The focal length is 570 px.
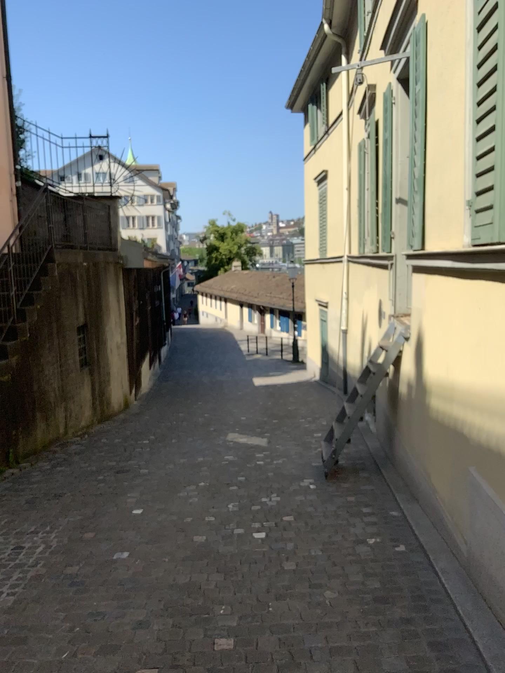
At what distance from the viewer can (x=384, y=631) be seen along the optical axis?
2.60 meters

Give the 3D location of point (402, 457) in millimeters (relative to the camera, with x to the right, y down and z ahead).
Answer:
(1246, 1029, 4738)

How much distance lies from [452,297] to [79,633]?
2.65 meters

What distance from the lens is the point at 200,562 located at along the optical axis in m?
3.47

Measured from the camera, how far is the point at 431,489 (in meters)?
3.78

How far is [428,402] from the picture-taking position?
154 inches

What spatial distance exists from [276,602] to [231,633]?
1.18 feet

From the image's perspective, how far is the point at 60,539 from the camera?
3.98m

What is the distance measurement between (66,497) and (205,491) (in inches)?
48.6

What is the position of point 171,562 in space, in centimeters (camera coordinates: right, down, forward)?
(-51, 141, 349)

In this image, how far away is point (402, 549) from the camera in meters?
3.51

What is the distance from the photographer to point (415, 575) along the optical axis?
3.15 meters

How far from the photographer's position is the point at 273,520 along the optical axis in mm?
4148

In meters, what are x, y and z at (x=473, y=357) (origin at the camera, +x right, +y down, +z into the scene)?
(1.12, 0.12, 2.88)

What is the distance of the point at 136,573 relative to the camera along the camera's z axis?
3.36 metres
